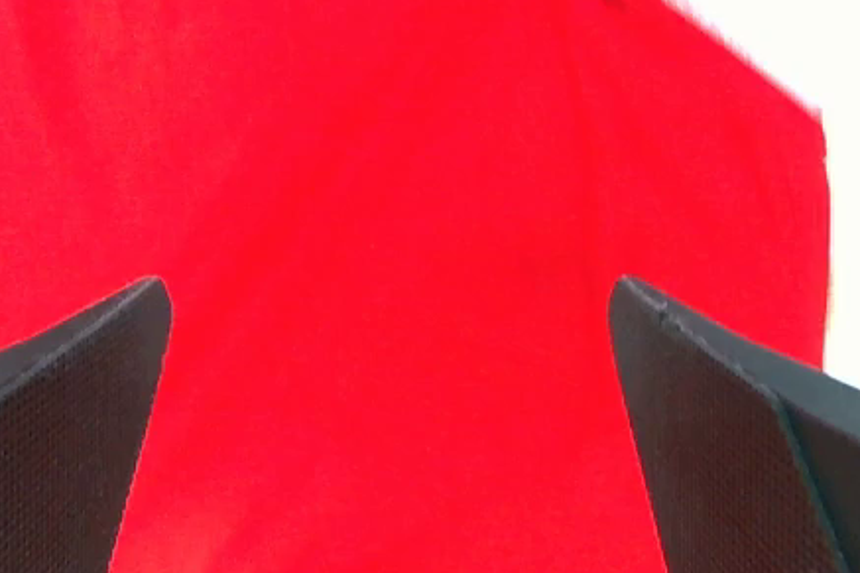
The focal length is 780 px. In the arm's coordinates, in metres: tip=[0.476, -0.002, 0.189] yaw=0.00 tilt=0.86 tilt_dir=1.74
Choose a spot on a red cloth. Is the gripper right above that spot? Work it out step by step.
Red cloth: pixel (307, 40)
Where the gripper would land: (467, 237)
Error right in the picture ≈ -0.061 m
Error up in the picture ≈ 0.075 m
Picture right, in the arm's axes = (cos(yaw), sin(yaw)) = (cos(0.00), sin(0.00)) = (1.000, 0.000)
Picture up, in the arm's axes = (-sin(yaw), cos(yaw)) = (0.000, 1.000)
Move = error right · picture right + error up · picture up = -0.061 · (1.000, 0.000) + 0.075 · (0.000, 1.000) = (-0.061, 0.075) m
New position = tip + move = (0.476, -0.002) + (-0.061, 0.075) = (0.415, 0.073) m
Distance to move = √((-0.061)² + 0.075²) = 0.097 m
Lined up (within 0.02 m)? 0.097 ≥ 0.02, so no
